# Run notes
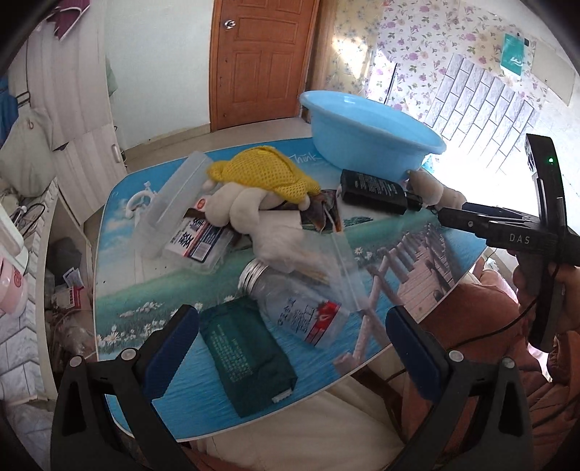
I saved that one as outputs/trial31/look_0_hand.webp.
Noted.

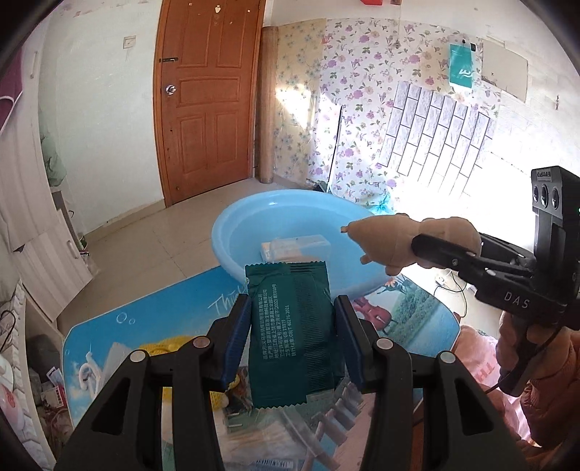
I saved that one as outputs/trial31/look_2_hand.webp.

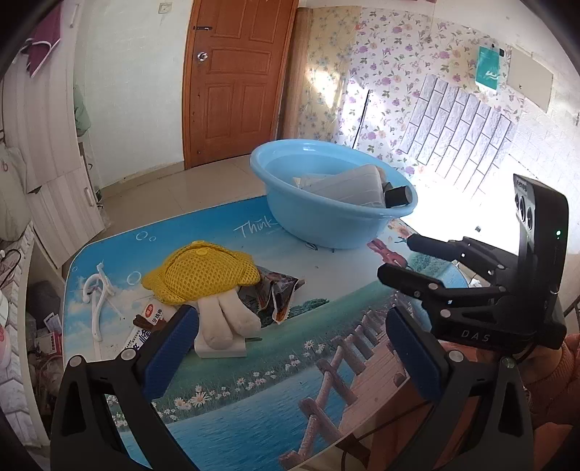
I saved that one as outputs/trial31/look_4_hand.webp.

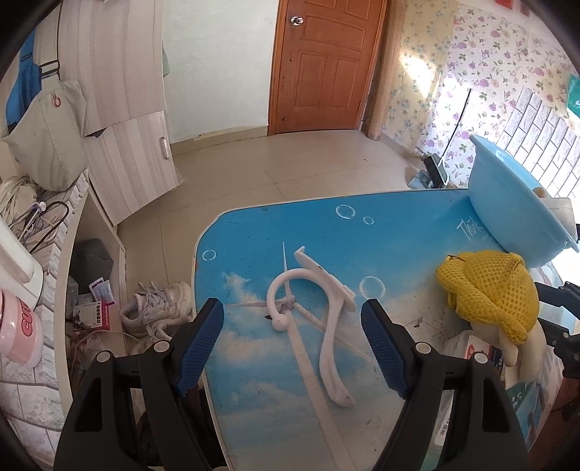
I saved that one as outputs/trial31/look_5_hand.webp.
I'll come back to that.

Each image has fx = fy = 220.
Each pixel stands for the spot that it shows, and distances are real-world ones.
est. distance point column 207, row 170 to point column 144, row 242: 55.6 cm
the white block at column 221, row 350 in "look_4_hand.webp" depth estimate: 15.7 cm
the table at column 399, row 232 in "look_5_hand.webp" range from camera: 19.3 cm
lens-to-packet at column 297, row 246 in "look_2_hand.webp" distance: 32.2 cm
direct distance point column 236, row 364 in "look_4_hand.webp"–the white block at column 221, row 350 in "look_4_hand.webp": 3.1 cm
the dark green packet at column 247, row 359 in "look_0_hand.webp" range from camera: 13.7 cm
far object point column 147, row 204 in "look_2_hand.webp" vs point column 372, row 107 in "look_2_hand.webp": Point column 147, row 204 in "look_2_hand.webp"
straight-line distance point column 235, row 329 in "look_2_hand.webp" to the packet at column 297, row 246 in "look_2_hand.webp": 24.2 cm
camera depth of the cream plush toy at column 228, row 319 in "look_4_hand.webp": 16.3 cm
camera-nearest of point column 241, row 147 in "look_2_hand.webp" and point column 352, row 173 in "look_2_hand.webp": Point column 352, row 173 in "look_2_hand.webp"
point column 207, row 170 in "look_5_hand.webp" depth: 114.8 cm
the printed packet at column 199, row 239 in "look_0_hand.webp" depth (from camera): 17.7 cm
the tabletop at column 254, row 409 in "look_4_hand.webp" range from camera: 14.6 cm
